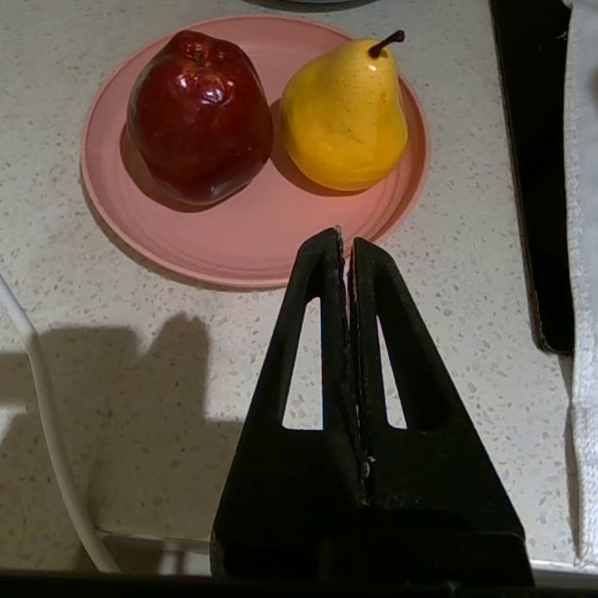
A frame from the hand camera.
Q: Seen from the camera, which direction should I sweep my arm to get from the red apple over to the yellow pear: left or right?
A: Right.
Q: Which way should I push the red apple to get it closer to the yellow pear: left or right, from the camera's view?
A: Right.
